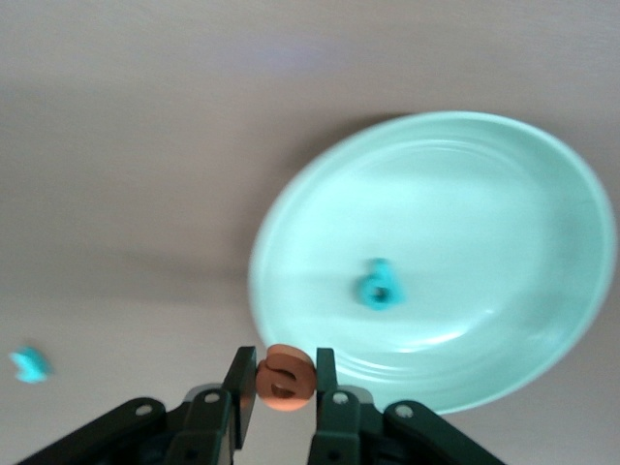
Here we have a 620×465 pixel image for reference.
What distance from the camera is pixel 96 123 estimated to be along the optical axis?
20.0 centimetres

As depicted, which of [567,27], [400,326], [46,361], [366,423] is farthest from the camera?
[46,361]

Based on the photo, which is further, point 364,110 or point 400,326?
point 400,326

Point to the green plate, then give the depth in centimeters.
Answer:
[503, 193], 20.6 centimeters

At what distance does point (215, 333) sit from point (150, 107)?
0.494 feet

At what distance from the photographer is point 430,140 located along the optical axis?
19.2 centimetres

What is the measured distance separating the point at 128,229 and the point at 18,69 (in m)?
0.097

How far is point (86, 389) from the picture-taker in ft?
0.930

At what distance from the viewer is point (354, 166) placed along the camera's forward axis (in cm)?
19.7

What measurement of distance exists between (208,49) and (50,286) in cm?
18.4

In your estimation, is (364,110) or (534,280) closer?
(364,110)

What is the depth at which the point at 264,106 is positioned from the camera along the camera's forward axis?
0.643ft

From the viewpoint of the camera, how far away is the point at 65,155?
208 mm

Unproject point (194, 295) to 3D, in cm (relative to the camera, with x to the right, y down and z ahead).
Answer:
(-7.8, 4.1, 24.6)

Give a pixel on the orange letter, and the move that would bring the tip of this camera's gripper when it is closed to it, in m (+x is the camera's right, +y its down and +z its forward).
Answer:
[285, 378], offset (0.000, -0.002, -0.013)

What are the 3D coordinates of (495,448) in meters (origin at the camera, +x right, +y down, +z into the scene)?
(0.150, 0.176, 0.304)

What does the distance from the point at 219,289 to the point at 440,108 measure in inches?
6.69

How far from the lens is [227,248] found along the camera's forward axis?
0.231 meters

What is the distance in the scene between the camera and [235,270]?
238 mm
